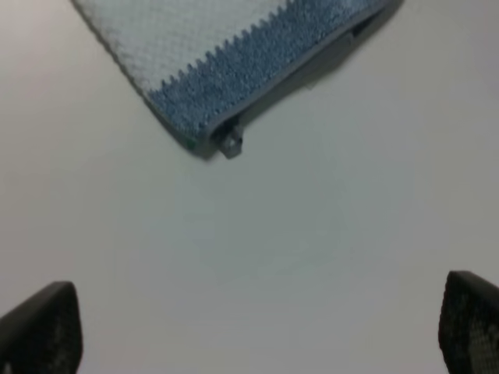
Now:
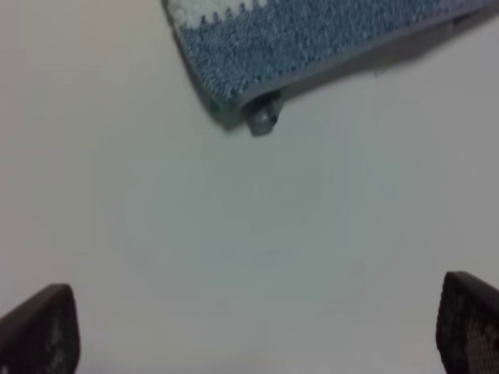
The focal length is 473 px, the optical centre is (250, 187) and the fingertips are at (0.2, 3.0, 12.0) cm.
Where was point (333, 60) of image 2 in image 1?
[270, 84]
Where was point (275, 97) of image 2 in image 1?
[235, 124]
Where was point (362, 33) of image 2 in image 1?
[285, 59]
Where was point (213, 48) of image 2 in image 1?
[176, 100]
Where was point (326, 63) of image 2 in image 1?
[265, 87]
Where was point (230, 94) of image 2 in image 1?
[198, 128]
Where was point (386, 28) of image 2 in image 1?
[301, 50]
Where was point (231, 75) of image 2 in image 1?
[195, 114]
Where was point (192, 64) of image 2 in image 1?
[164, 116]
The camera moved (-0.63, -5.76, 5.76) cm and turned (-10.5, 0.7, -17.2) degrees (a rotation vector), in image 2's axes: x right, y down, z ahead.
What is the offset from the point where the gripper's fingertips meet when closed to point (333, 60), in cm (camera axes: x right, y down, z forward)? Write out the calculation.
Match in image 1: (270, 84)
Lens distortion: small
With the camera's turn undone = (270, 84) rotated by (10.5, -0.7, 17.2) degrees = (310, 0)
Disparity in y = 0 - 60 = -60 px
Pixels from centre = 0 - 187 = -187 px
Depth = (focal length × move down - pixels from centre × move ahead) / disparity = (473 × (-5.76) - (-187) × 5.76) / (-60) = (-2724.48 - (-1077.12)) / (-60) = -1647.36 / (-60) = 27.5 cm
Right of the camera = (x - centre x) × depth / focal length = (333 - 250) × 27.5 / 473 = 4.8 cm
Down from the camera = (y - centre y) × depth / focal length = (60 - 187) × 27.5 / 473 = -7.4 cm
From the fingertips = (right, down, depth) - fingertips = (4.8, -7.4, 27.5) - (0.2, 3.0, 12.0) = (4.6, -10.4, 15.5) cm
Between the fingers? no
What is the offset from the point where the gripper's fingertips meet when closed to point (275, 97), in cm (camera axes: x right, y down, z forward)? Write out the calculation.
Match in image 1: (235, 124)
Lens distortion: small
With the camera's turn undone = (235, 124) rotated by (10.5, -0.7, 17.2) degrees = (262, 31)
Disparity in y = 31 - 97 = -66 px
Pixels from centre = 31 - 187 = -156 px
Depth = (focal length × move down - pixels from centre × move ahead) / disparity = (473 × (-5.76) - (-156) × 5.76) / (-66) = (-2724.48 - (-898.56)) / (-66) = -1825.92 / (-66) = 27.7 cm
Right of the camera = (x - centre x) × depth / focal length = (275 - 250) × 27.7 / 473 = 1.5 cm
Down from the camera = (y - centre y) × depth / focal length = (97 - 187) × 27.7 / 473 = -5.3 cm
From the fingertips = (right, down, depth) - fingertips = (1.5, -5.3, 27.7) - (0.2, 3.0, 12.0) = (1.3, -8.3, 15.7) cm
Between the fingers? no
